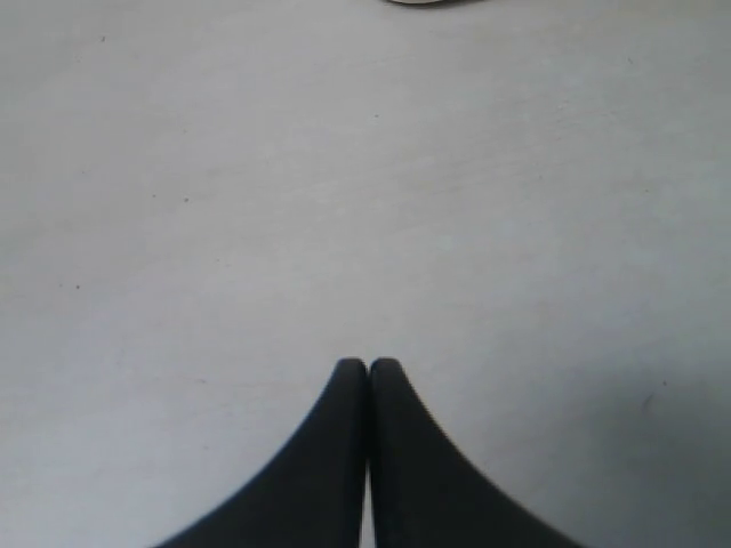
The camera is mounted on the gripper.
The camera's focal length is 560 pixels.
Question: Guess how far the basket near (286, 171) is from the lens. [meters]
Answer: I can't tell, because I don't see any basket.

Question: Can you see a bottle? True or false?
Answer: false

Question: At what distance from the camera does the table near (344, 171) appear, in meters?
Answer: Depth: 0.271 m.

